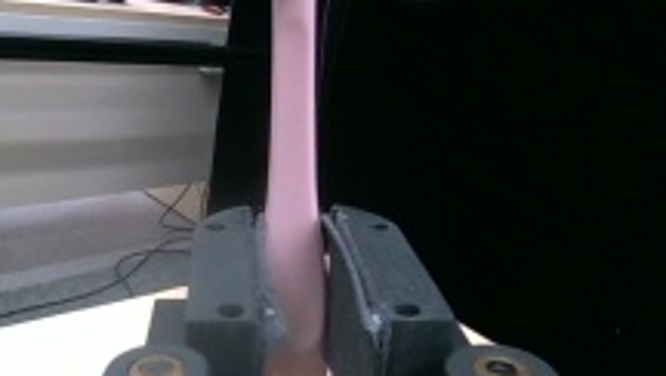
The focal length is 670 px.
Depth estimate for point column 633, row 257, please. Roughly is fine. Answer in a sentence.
The z-distance from the camera to point column 633, row 257 is 123 cm.
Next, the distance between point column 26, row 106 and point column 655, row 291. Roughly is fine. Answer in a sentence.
Measured point to point, point column 26, row 106 and point column 655, row 291 are 130 cm apart.
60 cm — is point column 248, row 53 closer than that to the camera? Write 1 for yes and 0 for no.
0
